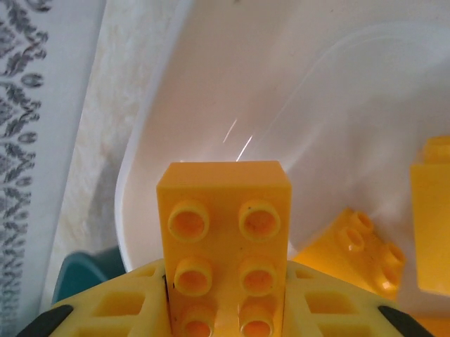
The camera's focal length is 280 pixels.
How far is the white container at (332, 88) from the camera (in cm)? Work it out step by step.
Physical span ≈ 11.0 cm
Edge pixels: (125, 156), (414, 156)
Span in pixels = 414 − 125 = 289 px
Distance = focal length × physical span / span in pixels = 280 × 11.0 / 289 = 10.7 cm
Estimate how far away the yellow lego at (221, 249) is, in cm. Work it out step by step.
Physical span ≈ 3.0 cm
Edge pixels: (164, 249), (286, 249)
Span in pixels = 286 − 164 = 122 px
Distance = focal length × physical span / span in pixels = 280 × 3.0 / 122 = 6.9 cm
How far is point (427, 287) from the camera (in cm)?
8.0
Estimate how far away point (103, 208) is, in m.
0.274
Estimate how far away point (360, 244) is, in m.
0.097
